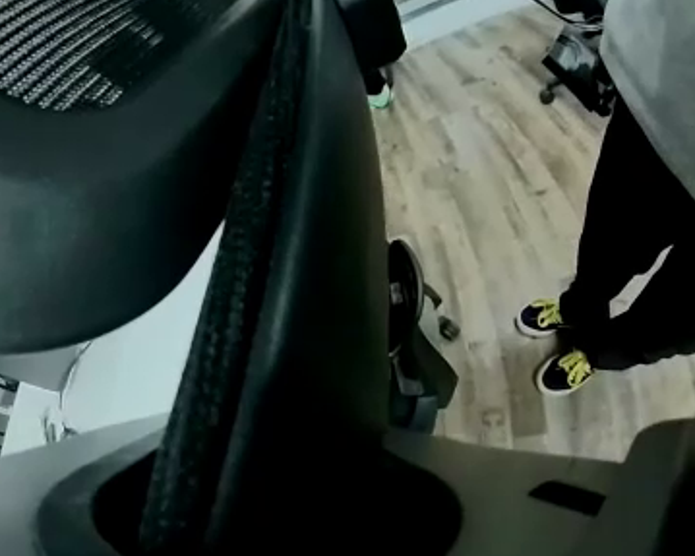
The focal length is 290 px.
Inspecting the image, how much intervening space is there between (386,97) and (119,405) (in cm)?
195.8

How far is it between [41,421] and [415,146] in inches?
72.39

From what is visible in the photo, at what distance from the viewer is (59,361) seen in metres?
0.454

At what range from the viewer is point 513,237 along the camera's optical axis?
3.502 feet

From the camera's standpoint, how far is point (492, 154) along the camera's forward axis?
1.237m

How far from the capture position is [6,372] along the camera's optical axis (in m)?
0.348

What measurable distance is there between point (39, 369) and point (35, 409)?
0.259 metres

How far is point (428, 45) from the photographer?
69.66 inches

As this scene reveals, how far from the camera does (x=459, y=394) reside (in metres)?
0.929

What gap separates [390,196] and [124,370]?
125.6cm

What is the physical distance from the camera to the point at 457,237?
1161 mm

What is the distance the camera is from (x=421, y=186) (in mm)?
1327

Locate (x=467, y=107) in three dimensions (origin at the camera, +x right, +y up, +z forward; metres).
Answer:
(0.650, 0.828, 1.398)

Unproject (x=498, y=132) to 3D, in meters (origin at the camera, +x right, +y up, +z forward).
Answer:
(0.711, 0.624, 1.263)

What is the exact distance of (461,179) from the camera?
1254 millimetres

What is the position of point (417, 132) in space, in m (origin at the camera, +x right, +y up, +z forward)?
(0.390, 0.731, 1.473)

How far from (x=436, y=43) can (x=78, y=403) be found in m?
2.602

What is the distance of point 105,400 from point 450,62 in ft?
7.355
